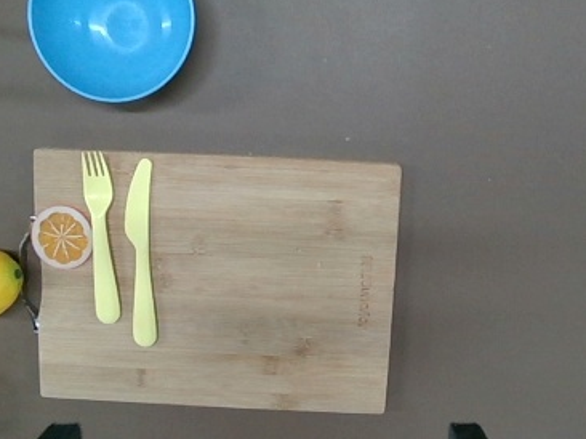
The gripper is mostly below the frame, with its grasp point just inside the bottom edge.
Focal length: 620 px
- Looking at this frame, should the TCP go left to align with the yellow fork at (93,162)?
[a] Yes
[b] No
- [a]
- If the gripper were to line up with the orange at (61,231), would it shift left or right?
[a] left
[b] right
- [a]
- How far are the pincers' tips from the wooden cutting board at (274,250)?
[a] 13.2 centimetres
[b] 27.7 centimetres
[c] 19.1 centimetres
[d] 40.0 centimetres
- [d]
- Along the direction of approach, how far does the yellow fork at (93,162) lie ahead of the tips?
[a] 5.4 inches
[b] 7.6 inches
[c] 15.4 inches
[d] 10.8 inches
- [c]
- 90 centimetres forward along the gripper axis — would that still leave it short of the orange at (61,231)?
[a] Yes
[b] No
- [b]
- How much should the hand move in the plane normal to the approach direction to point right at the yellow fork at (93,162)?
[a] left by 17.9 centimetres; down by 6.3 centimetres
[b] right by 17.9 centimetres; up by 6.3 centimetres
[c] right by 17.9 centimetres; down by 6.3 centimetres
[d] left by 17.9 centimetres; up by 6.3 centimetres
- [d]
